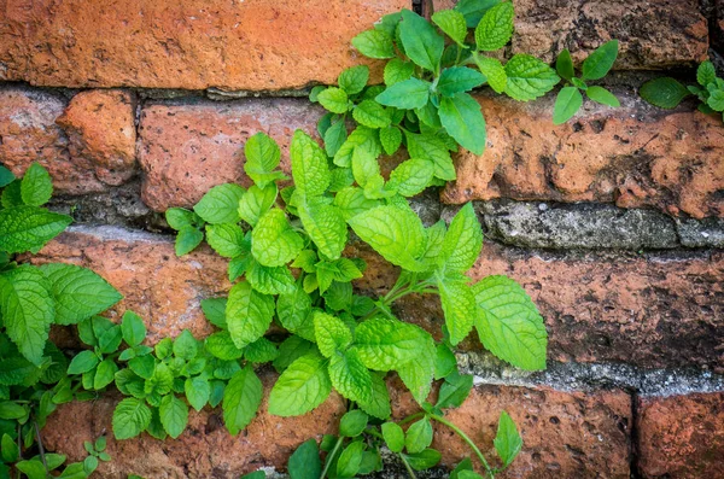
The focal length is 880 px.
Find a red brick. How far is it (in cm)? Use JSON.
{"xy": [211, 142], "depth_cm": 48.4}
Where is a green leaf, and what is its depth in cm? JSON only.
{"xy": [509, 322], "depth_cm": 46.1}
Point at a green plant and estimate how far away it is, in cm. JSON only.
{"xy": [581, 85], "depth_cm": 46.9}
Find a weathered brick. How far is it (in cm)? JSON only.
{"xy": [146, 276], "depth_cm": 48.5}
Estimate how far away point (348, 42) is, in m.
0.48
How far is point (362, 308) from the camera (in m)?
0.49
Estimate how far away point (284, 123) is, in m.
0.49
